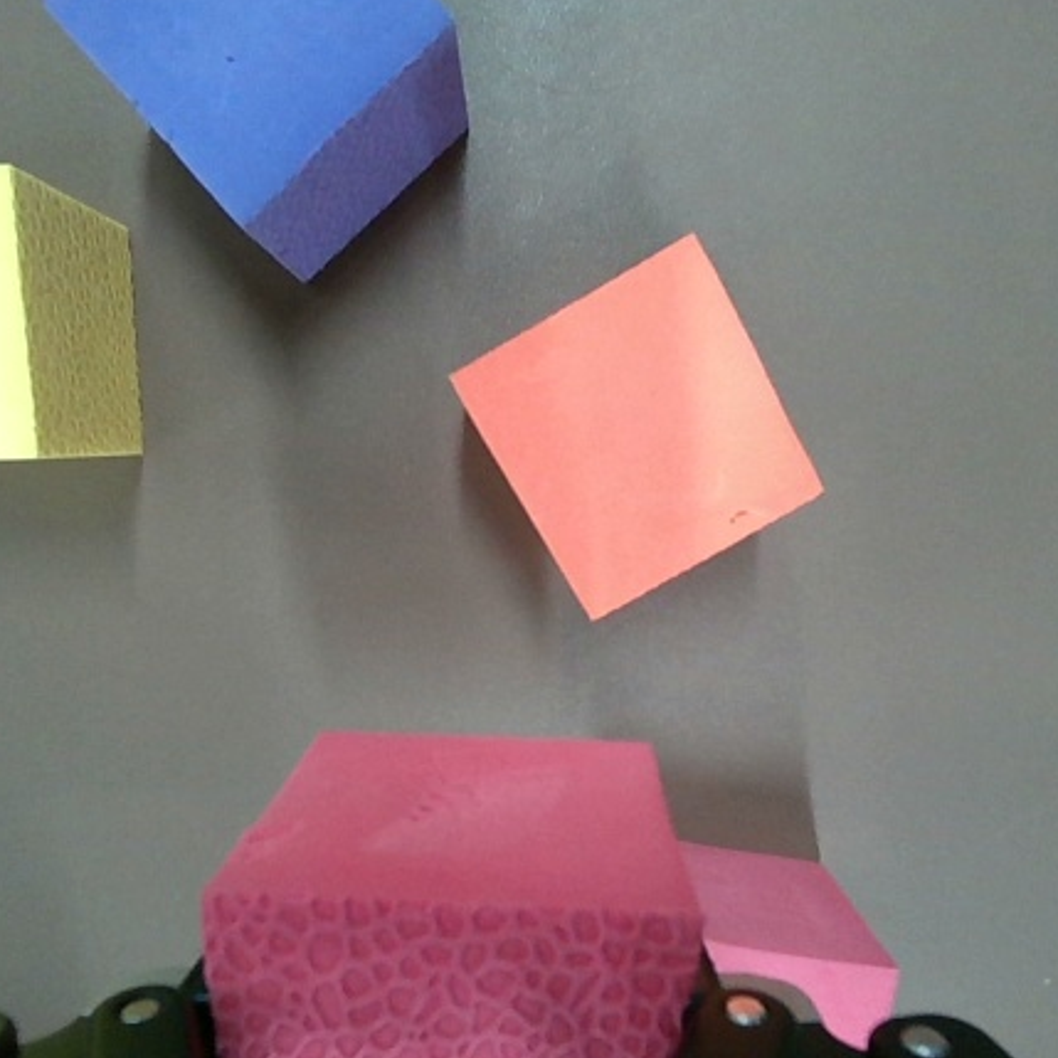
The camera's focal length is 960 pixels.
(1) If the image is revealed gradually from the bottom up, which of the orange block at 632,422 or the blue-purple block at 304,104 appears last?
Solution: the blue-purple block
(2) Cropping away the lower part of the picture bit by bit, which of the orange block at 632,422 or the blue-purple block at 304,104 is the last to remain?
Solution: the blue-purple block
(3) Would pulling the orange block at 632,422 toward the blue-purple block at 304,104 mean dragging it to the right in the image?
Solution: no
